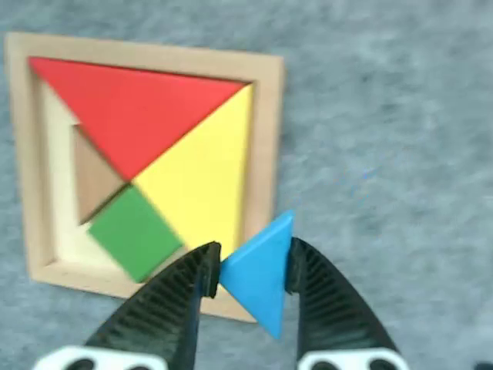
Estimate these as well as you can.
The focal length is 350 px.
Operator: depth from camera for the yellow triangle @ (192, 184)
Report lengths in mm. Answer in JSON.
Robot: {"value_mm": 150}
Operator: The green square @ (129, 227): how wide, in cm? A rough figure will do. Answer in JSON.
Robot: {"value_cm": 4}
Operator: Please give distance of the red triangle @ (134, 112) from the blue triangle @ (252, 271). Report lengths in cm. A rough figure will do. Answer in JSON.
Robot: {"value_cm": 8}
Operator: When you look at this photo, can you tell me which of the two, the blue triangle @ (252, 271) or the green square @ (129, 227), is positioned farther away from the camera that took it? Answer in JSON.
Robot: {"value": "green square"}
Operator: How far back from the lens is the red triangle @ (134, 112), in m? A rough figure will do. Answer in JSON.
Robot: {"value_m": 0.15}
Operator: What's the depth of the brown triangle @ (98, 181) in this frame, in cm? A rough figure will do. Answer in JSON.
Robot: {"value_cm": 16}
